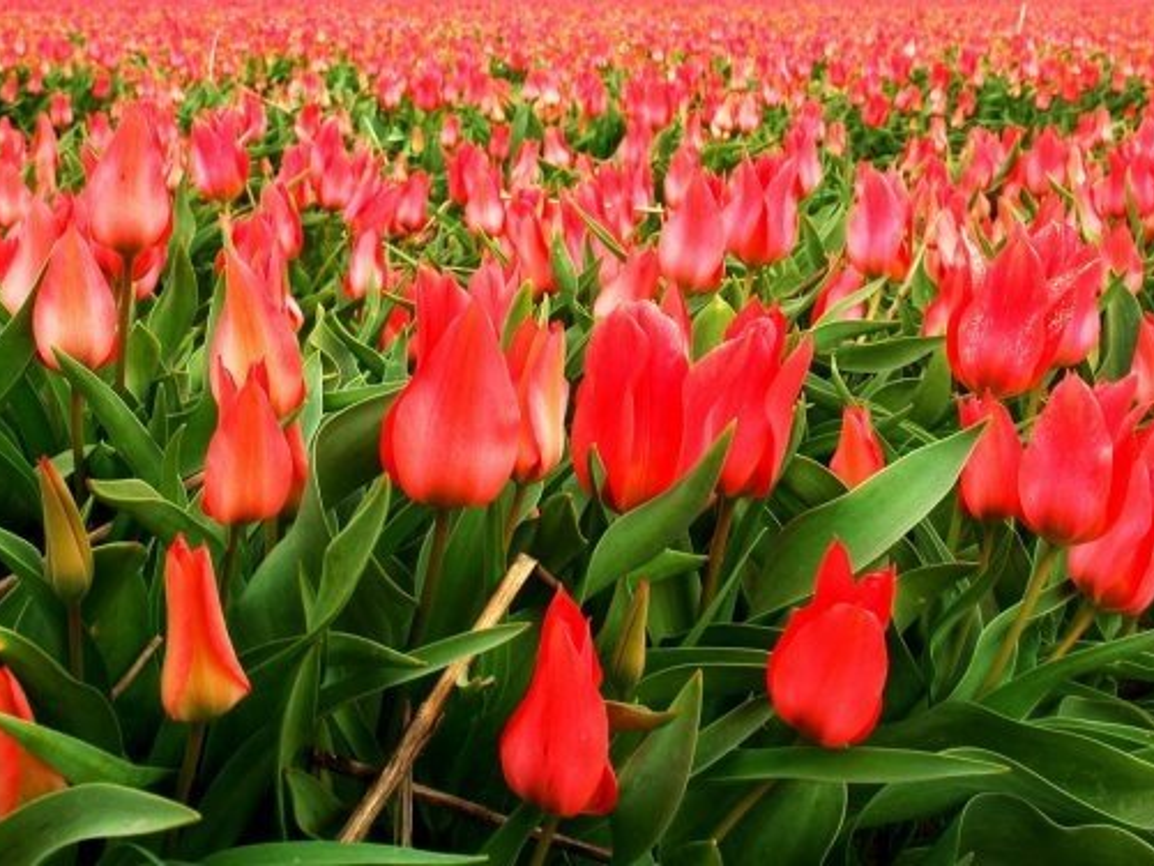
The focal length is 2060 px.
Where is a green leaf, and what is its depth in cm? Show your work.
Pixel: (860, 519)
Edge pixels: (749, 595), (980, 434)
Apparent size = sqrt((980 - 749)^2 + (595 - 434)^2) = 282 px
True size ≈ 9.3 cm
Distance = focal length * true size / apparent size = 2060 * 9.3 / 282 = 67.9 cm
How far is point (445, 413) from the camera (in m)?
0.581
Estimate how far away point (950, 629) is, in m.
0.736
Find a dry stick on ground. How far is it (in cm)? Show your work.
Pixel: (431, 710)
Edge pixels: (348, 841), (528, 556)
Apparent size = sqrt((528 - 348)^2 + (841 - 556)^2) = 337 px
True size ≈ 9.8 cm
Distance = focal length * true size / apparent size = 2060 * 9.8 / 337 = 59.9 cm
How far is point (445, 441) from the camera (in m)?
0.584
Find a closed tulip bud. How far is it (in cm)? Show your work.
Pixel: (563, 724)
Edge pixels: (560, 816), (563, 588)
Apparent size = sqrt((563 - 560)^2 + (816 - 588)^2) = 228 px
True size ≈ 5.9 cm
Distance = focal length * true size / apparent size = 2060 * 5.9 / 228 = 53.3 cm
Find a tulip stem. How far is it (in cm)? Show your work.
Pixel: (1023, 616)
Edge pixels: (984, 694), (1053, 547)
Apparent size = sqrt((1053 - 984)^2 + (694 - 547)^2) = 162 px
True size ≈ 5.2 cm
Distance = focal length * true size / apparent size = 2060 * 5.2 / 162 = 66.1 cm
